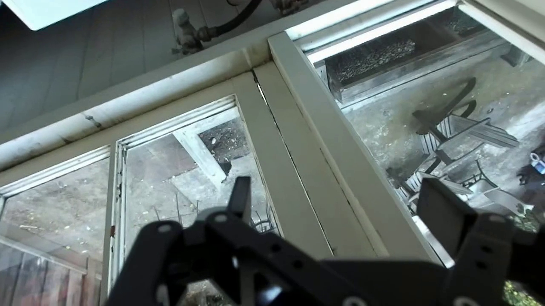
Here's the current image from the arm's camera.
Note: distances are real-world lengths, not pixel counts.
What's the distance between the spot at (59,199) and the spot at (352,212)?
57.9 cm.
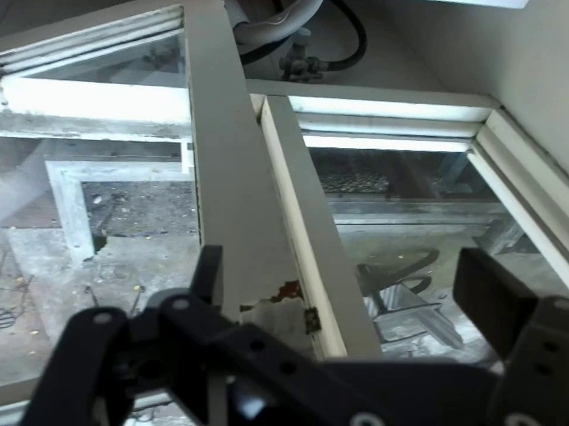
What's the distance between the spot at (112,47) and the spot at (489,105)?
60.6 cm.
